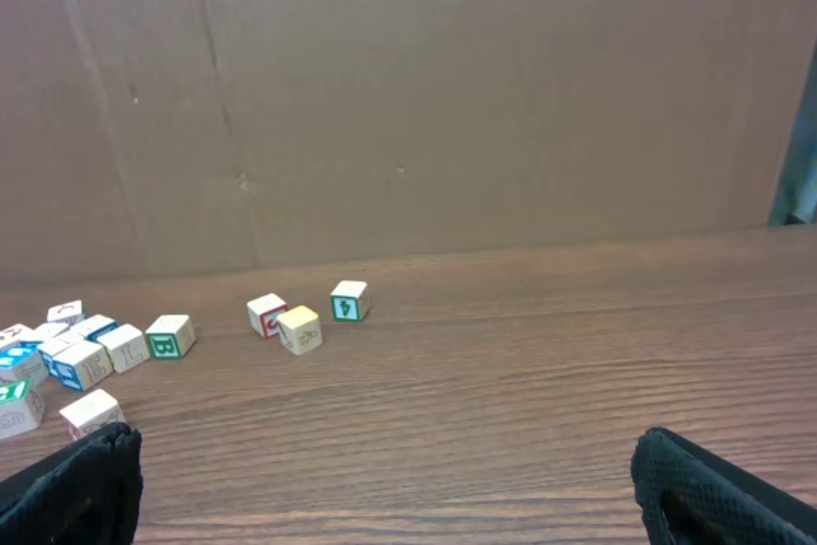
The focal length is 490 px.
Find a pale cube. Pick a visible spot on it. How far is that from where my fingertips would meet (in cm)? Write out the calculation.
Where the fingertips would meet: at (398, 450), depth ≈ 9.5 cm
Pale cube: at (301, 335), depth ≈ 45.0 cm
Forward = object depth − fingertip depth = 45.0 − 9.5 = 35.5 cm
Right of the fingertips ≈ -8.9 cm
Down from the fingertips ≈ 2.5 cm
Distance = √(forward² + right² + down²) = √(35.5² + (-8.9)² + 2.5²) = 36.7 cm
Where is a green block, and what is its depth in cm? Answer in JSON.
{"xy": [164, 342], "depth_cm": 45.9}
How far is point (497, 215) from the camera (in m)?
0.62
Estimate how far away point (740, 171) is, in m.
0.60
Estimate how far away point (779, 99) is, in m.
0.56
